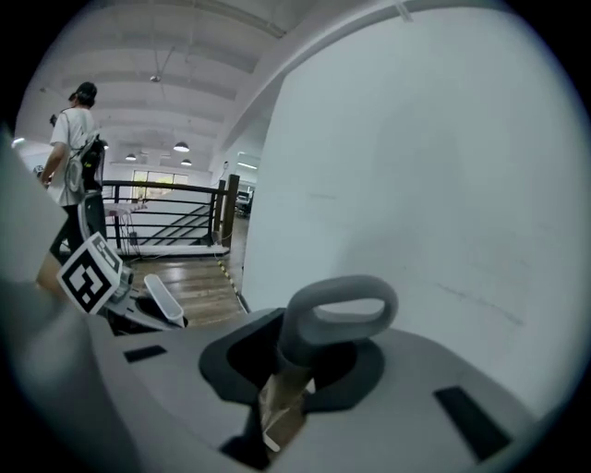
The Euclidean distance from the matte grey loop handle at [337, 309] to the spot at pixel [174, 284] measures 1602 millimetres.
The estimated depth of the matte grey loop handle at [337, 309] from the camera is 440 millimetres.
The camera is separated from the spot at pixel [370, 137] by 355 millimetres.
Looking through the camera, the spot at pixel [173, 271] is about 1332 millimetres away.
The spot at pixel [371, 246] and the spot at pixel [230, 141] sit about 3404 millimetres from each other.
In camera coordinates, the spot at pixel [230, 141] has a depth of 2490 millimetres.
The distance from the camera to the spot at pixel [174, 284] is 1143 millimetres.
